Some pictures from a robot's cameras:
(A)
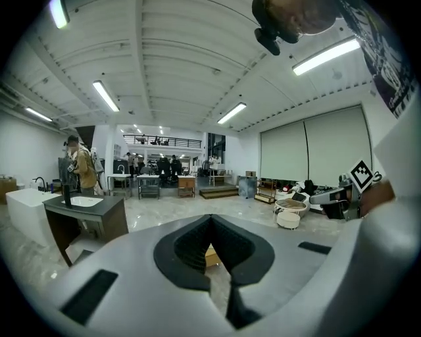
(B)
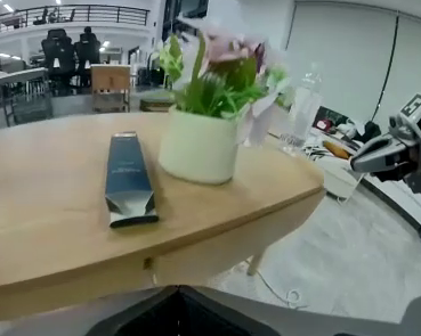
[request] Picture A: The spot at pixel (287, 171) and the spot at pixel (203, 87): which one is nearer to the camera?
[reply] spot at pixel (203, 87)
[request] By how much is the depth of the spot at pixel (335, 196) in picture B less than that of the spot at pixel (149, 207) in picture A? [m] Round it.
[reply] 0.9
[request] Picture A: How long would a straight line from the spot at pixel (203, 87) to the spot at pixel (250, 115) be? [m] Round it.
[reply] 1.9
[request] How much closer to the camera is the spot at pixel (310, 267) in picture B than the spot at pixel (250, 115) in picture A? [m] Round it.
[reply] 2.4
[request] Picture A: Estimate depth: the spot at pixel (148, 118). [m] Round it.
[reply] 3.1
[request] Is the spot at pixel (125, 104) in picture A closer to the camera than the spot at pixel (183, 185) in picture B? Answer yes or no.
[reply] no
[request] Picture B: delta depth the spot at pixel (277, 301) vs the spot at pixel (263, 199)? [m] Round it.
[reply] 0.3
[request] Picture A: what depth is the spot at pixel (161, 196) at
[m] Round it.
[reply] 3.4
